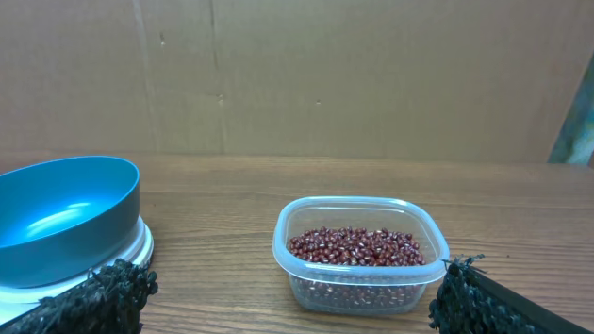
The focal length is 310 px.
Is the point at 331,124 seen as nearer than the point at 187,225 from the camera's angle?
No

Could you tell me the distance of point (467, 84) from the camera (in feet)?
1.848

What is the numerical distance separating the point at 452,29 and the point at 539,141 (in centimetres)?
29.4

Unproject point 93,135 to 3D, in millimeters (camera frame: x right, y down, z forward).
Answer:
(-435, -68, 648)

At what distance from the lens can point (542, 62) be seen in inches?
21.25

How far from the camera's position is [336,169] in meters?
0.586

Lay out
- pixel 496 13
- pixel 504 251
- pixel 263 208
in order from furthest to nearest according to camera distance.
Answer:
pixel 496 13
pixel 263 208
pixel 504 251

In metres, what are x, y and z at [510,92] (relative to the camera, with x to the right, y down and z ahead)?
(0.399, -0.138, 0.566)

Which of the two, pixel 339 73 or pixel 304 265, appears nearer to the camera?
pixel 304 265

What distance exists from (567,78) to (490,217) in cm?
32.8

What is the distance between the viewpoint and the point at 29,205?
347 mm

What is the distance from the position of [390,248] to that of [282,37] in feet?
1.348

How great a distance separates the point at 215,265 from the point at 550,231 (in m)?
0.444

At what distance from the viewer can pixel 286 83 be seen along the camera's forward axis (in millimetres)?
582

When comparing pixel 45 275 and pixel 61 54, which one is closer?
pixel 45 275

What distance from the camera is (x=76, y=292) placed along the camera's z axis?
0.069m

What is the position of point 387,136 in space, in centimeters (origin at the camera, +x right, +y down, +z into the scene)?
(18.1, -6.2, 61.5)

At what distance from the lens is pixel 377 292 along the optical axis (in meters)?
0.263

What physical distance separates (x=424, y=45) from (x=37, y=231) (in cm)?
62.6

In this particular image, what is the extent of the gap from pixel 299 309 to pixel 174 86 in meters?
0.484

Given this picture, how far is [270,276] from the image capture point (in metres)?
0.339

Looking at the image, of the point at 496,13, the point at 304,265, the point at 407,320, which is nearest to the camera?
the point at 304,265

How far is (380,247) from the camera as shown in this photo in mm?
316
